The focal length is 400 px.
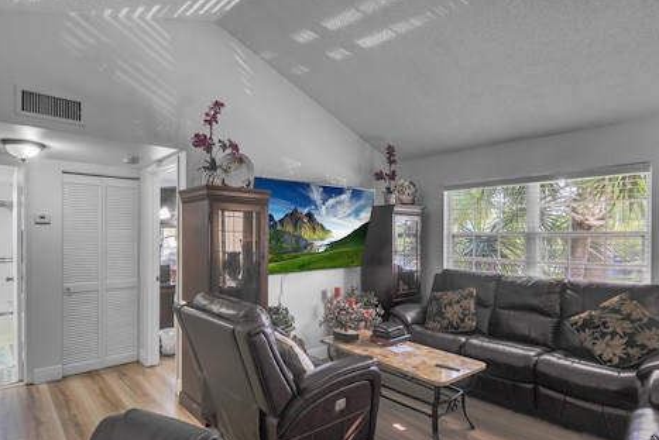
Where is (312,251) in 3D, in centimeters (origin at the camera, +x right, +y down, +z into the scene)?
(-19, 35, 420)

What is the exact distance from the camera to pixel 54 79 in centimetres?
264

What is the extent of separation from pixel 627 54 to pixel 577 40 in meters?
0.35

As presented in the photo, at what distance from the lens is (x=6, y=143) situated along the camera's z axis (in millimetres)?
2884

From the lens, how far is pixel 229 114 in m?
3.62

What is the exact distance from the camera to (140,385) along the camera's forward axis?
11.2 ft

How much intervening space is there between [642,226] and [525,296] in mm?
1063

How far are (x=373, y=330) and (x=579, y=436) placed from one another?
159 centimetres

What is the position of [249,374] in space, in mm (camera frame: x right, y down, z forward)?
(-430, 821, 2028)

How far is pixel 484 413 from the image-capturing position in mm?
3121

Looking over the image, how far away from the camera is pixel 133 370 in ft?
12.4

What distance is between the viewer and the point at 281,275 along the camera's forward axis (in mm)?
4042

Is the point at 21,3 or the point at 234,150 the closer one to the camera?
the point at 21,3

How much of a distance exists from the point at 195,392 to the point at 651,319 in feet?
11.3

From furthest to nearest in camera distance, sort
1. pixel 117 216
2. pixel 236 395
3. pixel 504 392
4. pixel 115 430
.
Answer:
pixel 117 216
pixel 504 392
pixel 236 395
pixel 115 430

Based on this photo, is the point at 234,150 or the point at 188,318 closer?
the point at 188,318

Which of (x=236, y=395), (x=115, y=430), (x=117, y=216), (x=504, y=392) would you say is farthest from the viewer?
(x=117, y=216)

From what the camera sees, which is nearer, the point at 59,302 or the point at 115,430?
the point at 115,430

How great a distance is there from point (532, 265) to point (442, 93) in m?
1.93

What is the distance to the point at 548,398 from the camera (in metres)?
2.98

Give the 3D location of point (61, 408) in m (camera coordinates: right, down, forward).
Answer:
(-2.13, 1.49, 2.90)

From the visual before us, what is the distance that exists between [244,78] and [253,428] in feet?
9.81

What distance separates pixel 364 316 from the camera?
3569 mm
